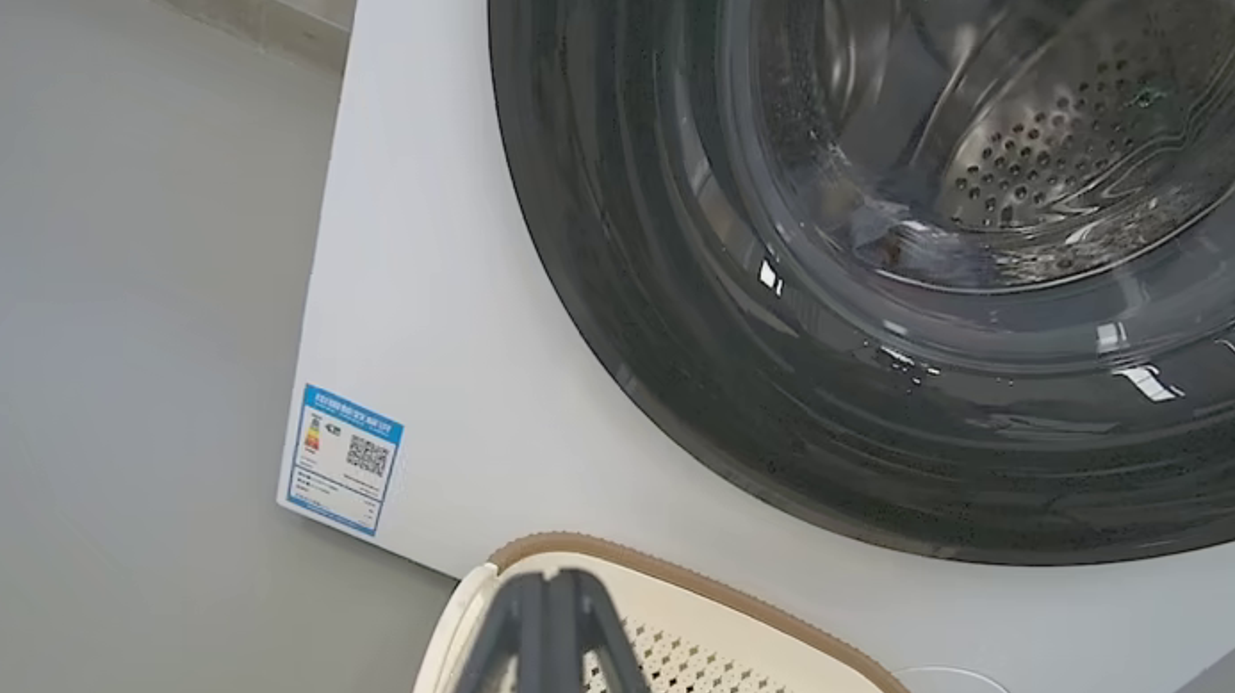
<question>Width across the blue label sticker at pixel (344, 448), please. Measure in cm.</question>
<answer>6.6 centimetres.</answer>
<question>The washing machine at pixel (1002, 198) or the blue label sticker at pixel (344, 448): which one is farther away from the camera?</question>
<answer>The blue label sticker.</answer>
